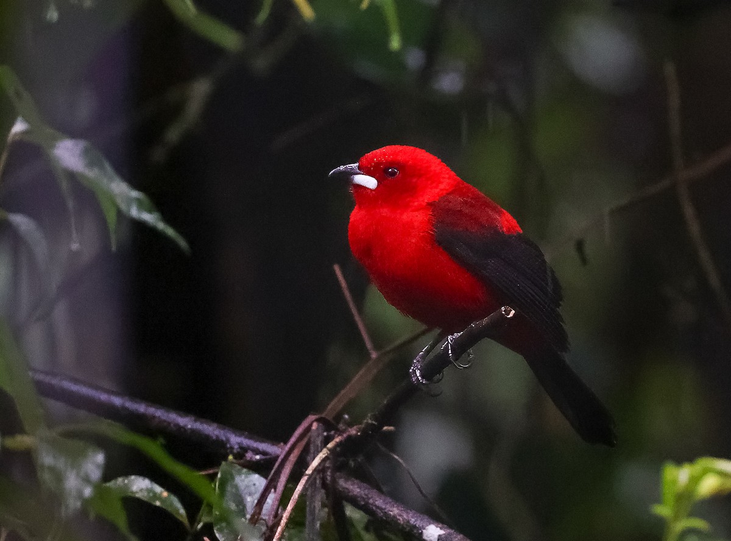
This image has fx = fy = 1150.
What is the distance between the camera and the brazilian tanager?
45.6 cm.

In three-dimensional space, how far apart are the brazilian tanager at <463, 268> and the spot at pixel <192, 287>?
11.5 cm.

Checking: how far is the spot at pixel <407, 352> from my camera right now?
47.1 cm.

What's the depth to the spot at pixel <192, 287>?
48.4 cm.

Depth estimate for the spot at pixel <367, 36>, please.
48.5 cm.

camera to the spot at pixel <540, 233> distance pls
46.5 cm.

